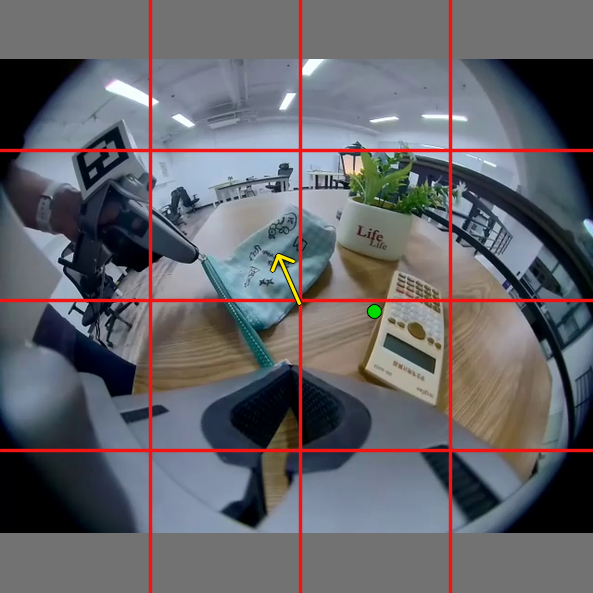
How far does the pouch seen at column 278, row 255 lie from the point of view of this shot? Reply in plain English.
Approximately 168 mm.
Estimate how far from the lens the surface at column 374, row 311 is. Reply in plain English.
Depth: 138 mm.
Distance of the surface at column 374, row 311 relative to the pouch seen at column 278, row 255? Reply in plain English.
Roughly 129 mm.
